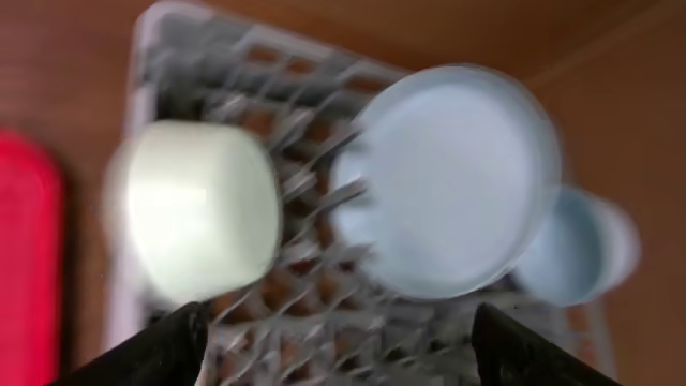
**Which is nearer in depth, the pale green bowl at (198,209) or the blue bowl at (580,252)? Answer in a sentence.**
It's the pale green bowl.

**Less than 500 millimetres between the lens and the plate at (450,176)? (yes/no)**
yes

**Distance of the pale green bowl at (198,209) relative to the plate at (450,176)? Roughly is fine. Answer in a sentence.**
My estimate is 198 millimetres.

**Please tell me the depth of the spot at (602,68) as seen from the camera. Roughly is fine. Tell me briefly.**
Approximately 505 millimetres.

